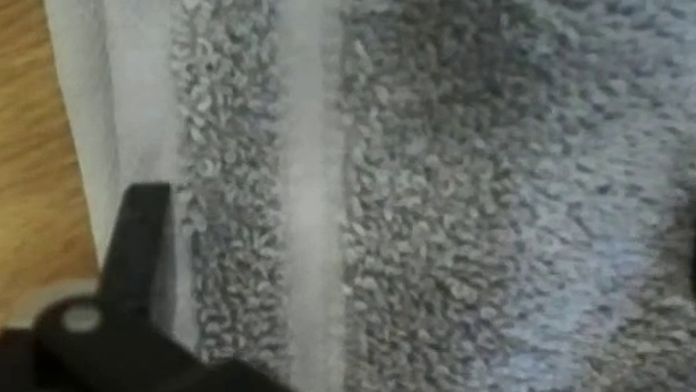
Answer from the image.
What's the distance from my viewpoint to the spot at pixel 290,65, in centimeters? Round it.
16
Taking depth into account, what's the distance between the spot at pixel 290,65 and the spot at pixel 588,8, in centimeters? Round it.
5
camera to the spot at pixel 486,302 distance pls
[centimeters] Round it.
18
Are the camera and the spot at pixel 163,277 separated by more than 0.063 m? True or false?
True.
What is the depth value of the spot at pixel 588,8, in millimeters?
158
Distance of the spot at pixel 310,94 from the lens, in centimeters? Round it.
16
